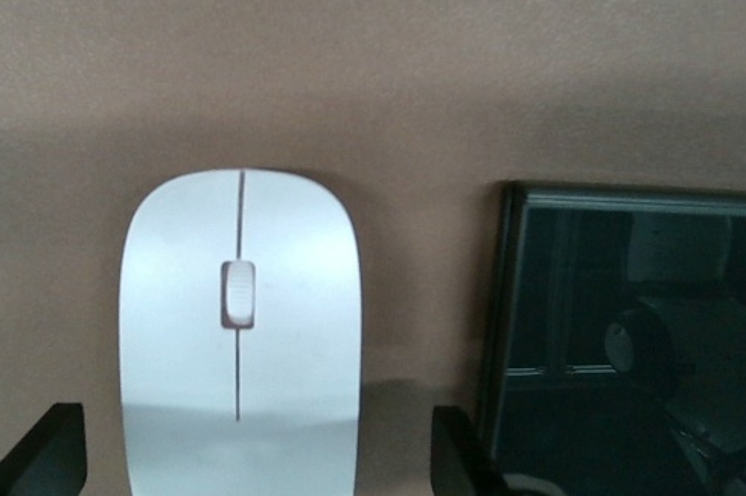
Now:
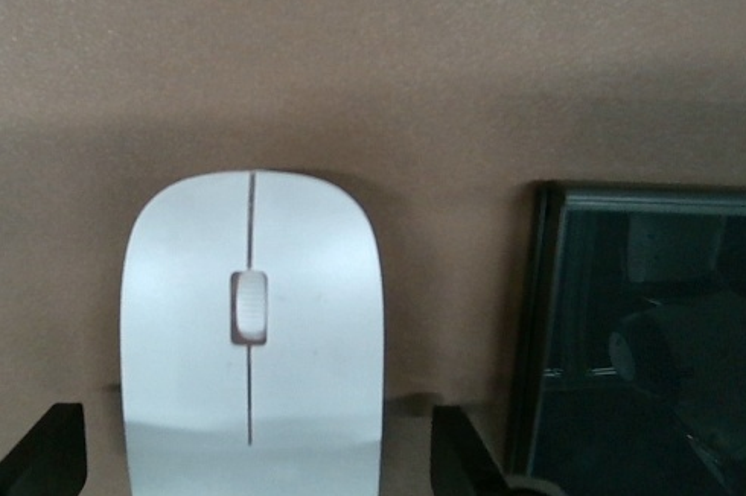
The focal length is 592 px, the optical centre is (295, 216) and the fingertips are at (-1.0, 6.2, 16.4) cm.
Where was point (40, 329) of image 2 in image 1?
[42, 315]
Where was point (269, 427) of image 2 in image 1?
[255, 405]
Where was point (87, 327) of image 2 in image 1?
[87, 314]
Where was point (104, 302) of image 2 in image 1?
[103, 290]
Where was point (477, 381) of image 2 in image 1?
[448, 366]
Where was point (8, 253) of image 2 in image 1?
[13, 244]
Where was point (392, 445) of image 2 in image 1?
[369, 424]
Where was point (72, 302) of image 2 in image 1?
[73, 290]
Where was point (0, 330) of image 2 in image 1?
[4, 317]
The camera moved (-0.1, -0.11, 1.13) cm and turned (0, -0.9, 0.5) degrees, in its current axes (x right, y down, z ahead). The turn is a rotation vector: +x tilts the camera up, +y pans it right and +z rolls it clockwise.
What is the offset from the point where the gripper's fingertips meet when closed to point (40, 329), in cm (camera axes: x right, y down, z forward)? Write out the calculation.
Same point in image 1: (42, 315)
Lens distortion: small
Corrected for the turn = (42, 315) rotated by (0, 0.9, -0.5) degrees = (54, 317)
Parallax in x = 54 - 40 = 14 px
Pixels from centre = 54 - 295 = -241 px
Depth = (focal length * move right - pixels from centre * move ahead) / parallax = (592 * (-0.1) - (-241) * 1.13) / 14 = (-59.2 - (-272.33)) / 14 = 213.13 / 14 = 15.2 cm
Right of the camera = (x - centre x) * depth / focal length = (40 - 295) * 15.2 / 592 = -6.5 cm
Down from the camera = (y - centre y) * depth / focal length = (329 - 216) * 15.2 / 592 = 2.9 cm
From the fingertips = (right, down, depth) - fingertips = (-6.5, 2.9, 15.2) - (-1.0, 6.2, 16.4) = (-5.5, -3.3, -1.2) cm
If I closed now, would that point be between the fingertips? no
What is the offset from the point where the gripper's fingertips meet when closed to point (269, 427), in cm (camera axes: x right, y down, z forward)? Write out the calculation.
Same point in image 1: (255, 405)
Lens distortion: small
Corrected for the turn = (255, 405) rotated by (0, 0.9, -0.5) degrees = (266, 405)
Parallax in y = 405 - 427 = -22 px
Pixels from centre = 405 - 216 = 189 px
Depth = (focal length * move down - pixels from centre * move ahead) / parallax = (592 * (-0.11) - 189 * 1.13) / (-22) = (-65.12 - 213.57) / (-22) = -278.69 / (-22) = 12.7 cm
Right of the camera = (x - centre x) * depth / focal length = (269 - 295) * 12.7 / 592 = -0.6 cm
Down from the camera = (y - centre y) * depth / focal length = (427 - 216) * 12.7 / 592 = 4.5 cm
From the fingertips = (right, down, depth) - fingertips = (-0.6, 4.5, 12.7) - (-1.0, 6.2, 16.4) = (0.4, -1.7, -3.7) cm
If I closed now, would that point be between the fingertips? no
